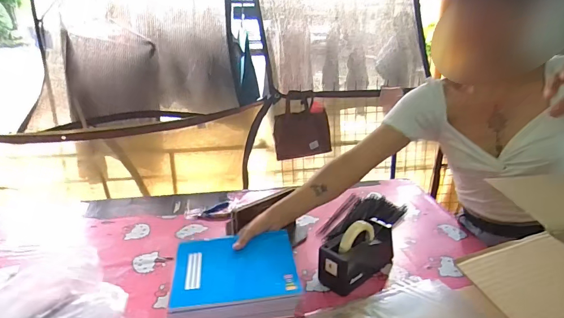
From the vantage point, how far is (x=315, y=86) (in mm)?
1935

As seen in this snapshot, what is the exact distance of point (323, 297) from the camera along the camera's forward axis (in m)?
0.803

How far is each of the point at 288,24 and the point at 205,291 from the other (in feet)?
4.774

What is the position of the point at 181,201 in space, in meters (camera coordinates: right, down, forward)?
(-0.328, 0.139, 1.206)

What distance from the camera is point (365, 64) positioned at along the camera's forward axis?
1.903 metres

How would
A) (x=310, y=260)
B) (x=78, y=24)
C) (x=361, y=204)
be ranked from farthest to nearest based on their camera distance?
(x=78, y=24)
(x=361, y=204)
(x=310, y=260)

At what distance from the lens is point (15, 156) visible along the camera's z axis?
5.781 ft

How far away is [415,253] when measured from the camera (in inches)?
37.25

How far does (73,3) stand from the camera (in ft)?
5.162

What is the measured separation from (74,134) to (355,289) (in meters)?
1.468

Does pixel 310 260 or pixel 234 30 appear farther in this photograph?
pixel 234 30

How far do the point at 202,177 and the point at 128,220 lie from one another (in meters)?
0.745

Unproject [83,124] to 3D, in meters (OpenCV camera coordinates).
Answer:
(-0.914, -0.160, 1.706)

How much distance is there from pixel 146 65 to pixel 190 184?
0.595m

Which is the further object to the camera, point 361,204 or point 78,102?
point 78,102

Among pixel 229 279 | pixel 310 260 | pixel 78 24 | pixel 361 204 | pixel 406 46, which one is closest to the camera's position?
pixel 229 279

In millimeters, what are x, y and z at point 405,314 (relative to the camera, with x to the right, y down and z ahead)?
(251, 315, 753)

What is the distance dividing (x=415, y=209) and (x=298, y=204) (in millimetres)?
440

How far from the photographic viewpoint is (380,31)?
6.162 ft

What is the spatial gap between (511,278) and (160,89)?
165.2 cm

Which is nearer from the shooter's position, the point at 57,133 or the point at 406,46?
the point at 57,133

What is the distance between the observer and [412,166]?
211.4 centimetres

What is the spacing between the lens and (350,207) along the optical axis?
114.6cm
